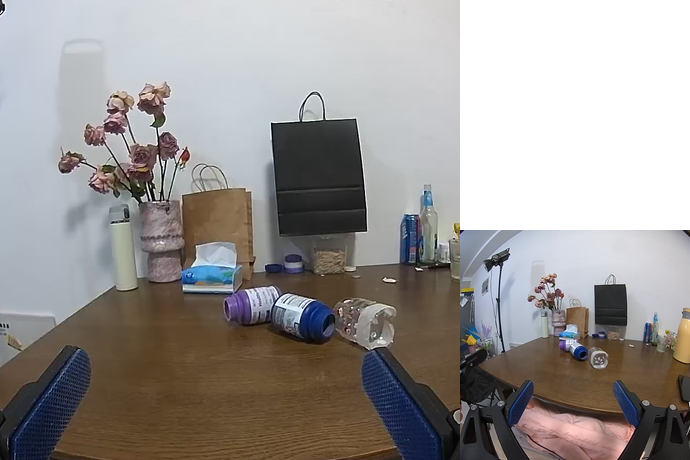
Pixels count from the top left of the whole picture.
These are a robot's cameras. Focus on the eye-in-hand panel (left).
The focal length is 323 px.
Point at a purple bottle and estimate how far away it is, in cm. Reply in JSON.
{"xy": [252, 305], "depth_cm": 54.8}
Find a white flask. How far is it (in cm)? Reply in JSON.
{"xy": [123, 250], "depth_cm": 84.5}
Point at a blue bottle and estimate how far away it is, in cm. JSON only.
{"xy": [302, 317], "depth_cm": 46.4}
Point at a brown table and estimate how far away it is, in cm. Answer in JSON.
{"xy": [175, 382], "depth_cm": 38.5}
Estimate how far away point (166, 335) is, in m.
0.543
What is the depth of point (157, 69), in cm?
92.7
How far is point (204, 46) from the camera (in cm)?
90.2
